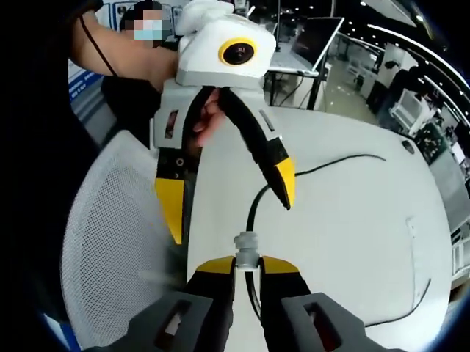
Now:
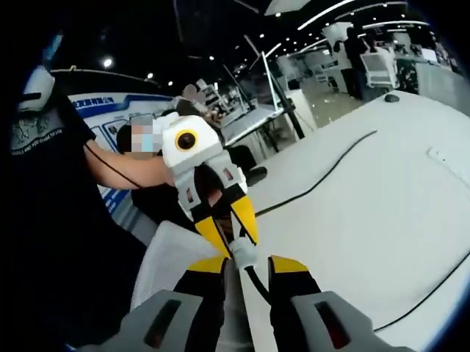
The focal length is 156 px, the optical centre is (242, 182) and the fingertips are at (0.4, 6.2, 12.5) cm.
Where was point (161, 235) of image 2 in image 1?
[116, 146]
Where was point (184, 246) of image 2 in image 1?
[135, 169]
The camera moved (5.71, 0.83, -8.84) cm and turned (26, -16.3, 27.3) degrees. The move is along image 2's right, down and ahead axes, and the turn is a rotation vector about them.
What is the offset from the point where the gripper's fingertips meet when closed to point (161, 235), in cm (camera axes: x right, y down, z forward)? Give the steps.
Match in image 1: (116, 146)
Lens distortion: too large to triangulate
Depth by eye: about 30.6 cm
Right of the camera: about -18.3 cm
Down from the camera: about 12.1 cm
From the fingertips = (right, down, depth) - fingertips = (-18.3, 12.1, 30.6) - (0.4, 6.2, 12.5) = (-18.7, 5.9, 18.1) cm
If I closed now, would that point be between the fingertips? no
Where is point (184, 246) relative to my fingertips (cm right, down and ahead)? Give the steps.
Match in image 1: (135, 169)
Lens distortion: too large to triangulate
Depth by eye: about 33.1 cm
Right of the camera: about -13.7 cm
Down from the camera: about 15.1 cm
From the fingertips = (right, down, depth) - fingertips = (-13.7, 15.1, 33.1) - (0.4, 6.2, 12.5) = (-14.1, 8.9, 20.6) cm
If I closed now, would that point be between the fingertips? no
